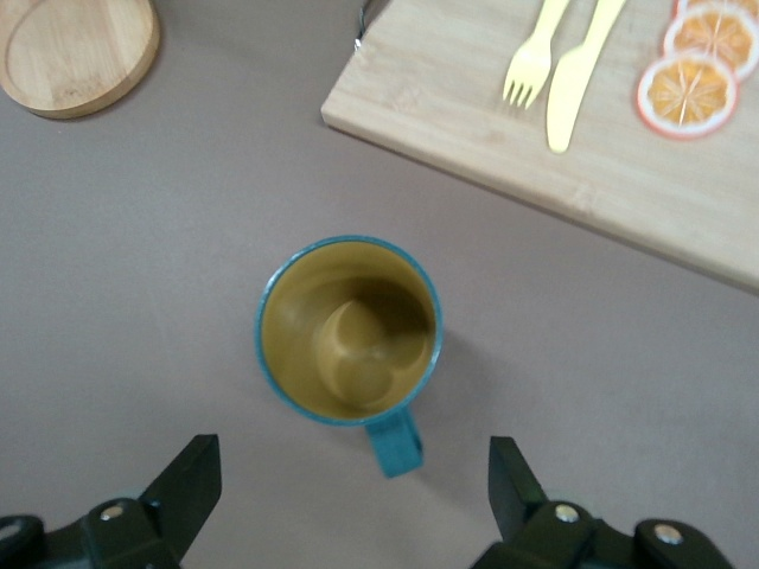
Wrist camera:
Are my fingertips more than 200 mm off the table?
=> no
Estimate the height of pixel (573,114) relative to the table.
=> around 18 mm
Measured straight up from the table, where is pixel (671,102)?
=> around 20 mm
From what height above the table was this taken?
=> around 286 mm
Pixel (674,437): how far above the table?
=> around 0 mm
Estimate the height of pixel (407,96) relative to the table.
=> around 15 mm
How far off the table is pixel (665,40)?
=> around 21 mm
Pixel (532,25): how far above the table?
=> around 16 mm
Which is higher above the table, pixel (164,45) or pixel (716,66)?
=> pixel (716,66)
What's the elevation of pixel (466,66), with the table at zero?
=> around 16 mm
